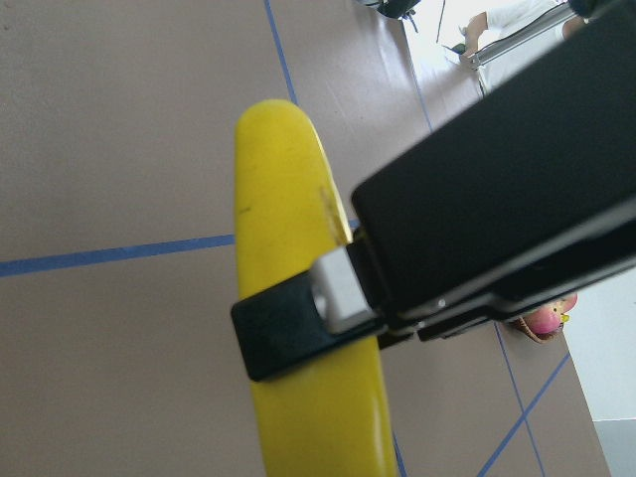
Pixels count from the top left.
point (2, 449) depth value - 27.8 centimetres
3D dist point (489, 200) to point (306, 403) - 7.3 centimetres
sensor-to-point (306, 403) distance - 12.2 centimetres
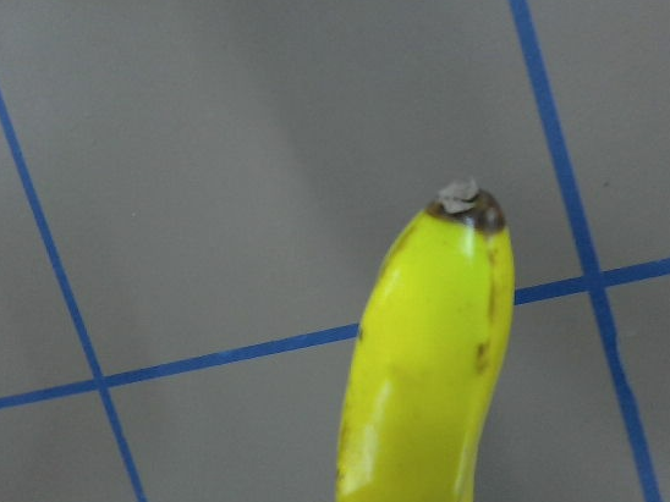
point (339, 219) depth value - 39.0 centimetres
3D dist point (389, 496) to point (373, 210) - 26.2 centimetres
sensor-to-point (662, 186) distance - 32.6 centimetres
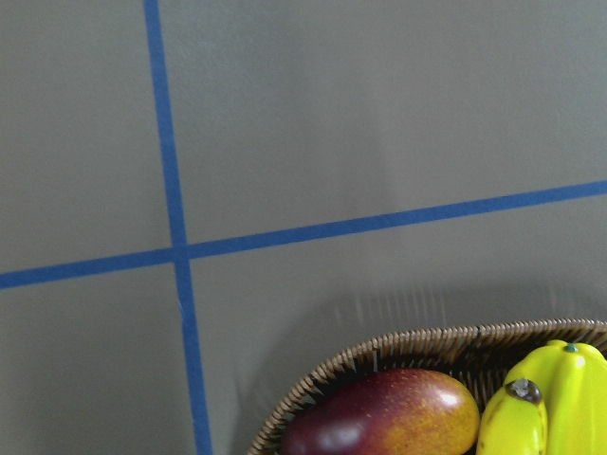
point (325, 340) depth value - 29.8 centimetres
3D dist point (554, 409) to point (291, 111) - 24.0 centimetres
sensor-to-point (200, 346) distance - 28.9 centimetres
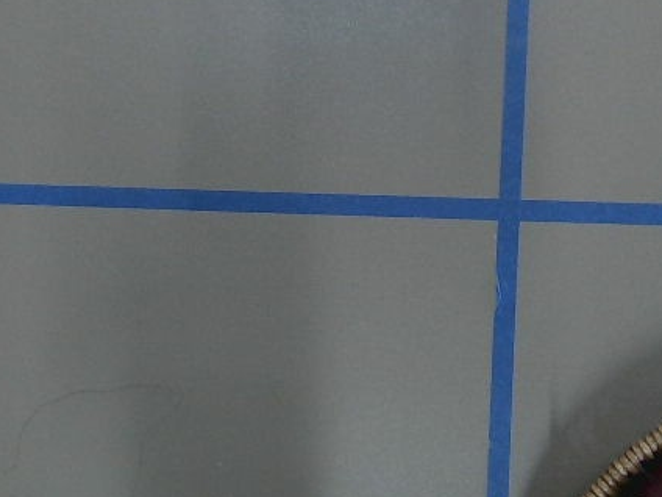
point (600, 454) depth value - 33.9 centimetres
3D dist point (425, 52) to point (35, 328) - 23.1 centimetres
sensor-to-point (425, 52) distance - 34.4 centimetres
